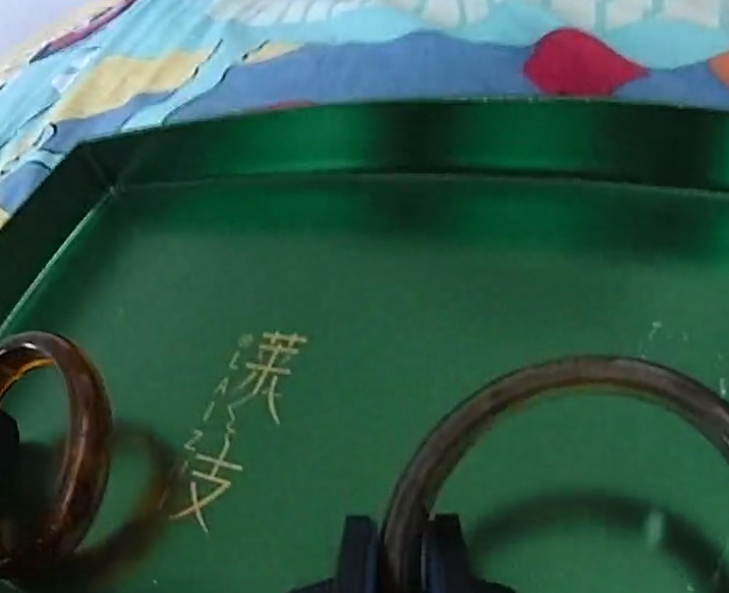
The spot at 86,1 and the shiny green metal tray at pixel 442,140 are 239.7 cm apart.
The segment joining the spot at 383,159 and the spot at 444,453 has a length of 13.2 cm.
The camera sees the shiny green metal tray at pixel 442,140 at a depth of 20.1 cm.
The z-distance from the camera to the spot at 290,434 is 15.9 cm.
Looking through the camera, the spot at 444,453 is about 11.1 cm away.
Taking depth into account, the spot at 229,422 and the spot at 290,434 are 2.0 cm apart.
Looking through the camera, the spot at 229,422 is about 16.8 cm away.
